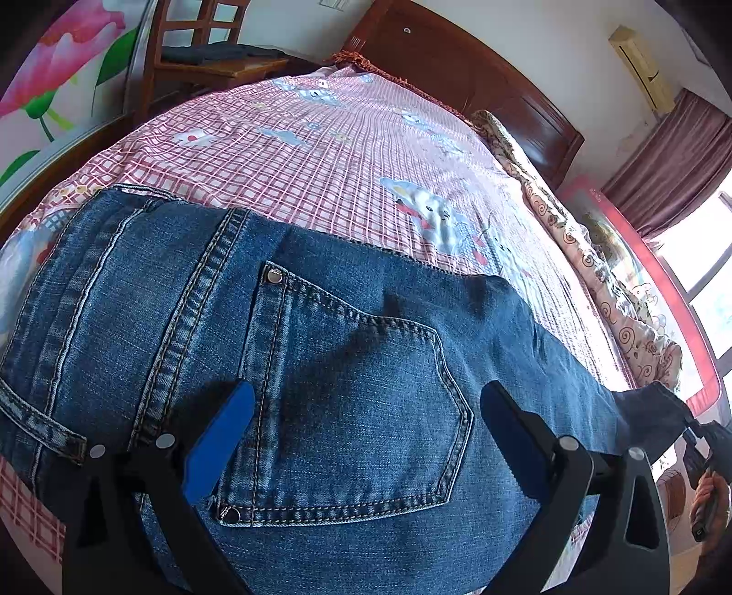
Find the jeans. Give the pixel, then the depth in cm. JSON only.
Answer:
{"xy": [320, 348], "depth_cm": 13.0}

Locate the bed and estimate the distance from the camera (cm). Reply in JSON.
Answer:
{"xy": [347, 156], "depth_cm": 32.0}

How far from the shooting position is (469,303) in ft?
0.697

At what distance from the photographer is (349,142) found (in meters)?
0.356

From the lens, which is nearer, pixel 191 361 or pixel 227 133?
pixel 191 361

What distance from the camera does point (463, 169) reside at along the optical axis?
62.1 cm

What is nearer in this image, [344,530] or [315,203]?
[344,530]

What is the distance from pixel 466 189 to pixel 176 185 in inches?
19.51

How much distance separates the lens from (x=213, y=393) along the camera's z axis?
0.311 ft

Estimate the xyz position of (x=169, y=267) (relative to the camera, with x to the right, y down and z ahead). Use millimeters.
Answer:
(-88, -18, 104)

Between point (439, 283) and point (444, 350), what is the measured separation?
0.188 ft

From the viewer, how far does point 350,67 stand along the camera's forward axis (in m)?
0.874

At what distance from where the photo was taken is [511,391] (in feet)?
0.653

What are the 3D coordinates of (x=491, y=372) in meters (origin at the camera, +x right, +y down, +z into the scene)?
(0.095, 0.049, 0.195)

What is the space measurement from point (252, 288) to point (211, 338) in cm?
3.2

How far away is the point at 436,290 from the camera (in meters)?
0.200

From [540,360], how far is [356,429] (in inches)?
8.74

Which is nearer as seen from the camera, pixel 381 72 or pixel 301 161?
pixel 301 161

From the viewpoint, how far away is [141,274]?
95mm
